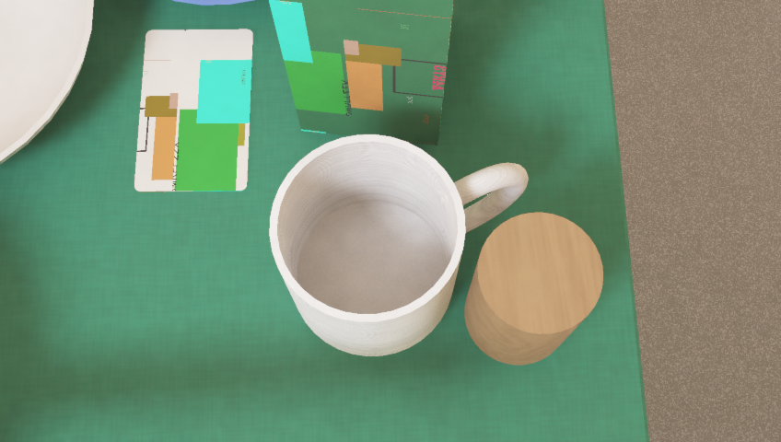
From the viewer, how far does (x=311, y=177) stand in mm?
394

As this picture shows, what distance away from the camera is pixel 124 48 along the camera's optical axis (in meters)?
0.48

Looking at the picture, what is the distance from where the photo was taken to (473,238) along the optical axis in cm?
45.3

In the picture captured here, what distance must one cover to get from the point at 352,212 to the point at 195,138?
86 millimetres

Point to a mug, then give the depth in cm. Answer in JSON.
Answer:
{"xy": [378, 238], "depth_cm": 44.9}

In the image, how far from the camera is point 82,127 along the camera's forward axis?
0.47 metres

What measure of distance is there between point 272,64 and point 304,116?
45 mm

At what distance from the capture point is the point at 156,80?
1.564 ft

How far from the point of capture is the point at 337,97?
42.5cm

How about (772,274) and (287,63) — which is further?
(772,274)

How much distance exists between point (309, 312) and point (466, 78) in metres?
0.16

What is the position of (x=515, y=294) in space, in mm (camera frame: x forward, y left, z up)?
(366, -47, -28)

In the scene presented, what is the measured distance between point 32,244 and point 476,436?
22.5 centimetres

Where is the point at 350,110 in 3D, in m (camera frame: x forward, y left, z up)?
(0.438, 0.018, 0.050)

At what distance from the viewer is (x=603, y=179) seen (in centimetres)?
46.1

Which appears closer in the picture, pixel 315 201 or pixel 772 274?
pixel 315 201

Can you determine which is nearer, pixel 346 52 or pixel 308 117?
pixel 346 52

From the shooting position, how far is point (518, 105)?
472mm
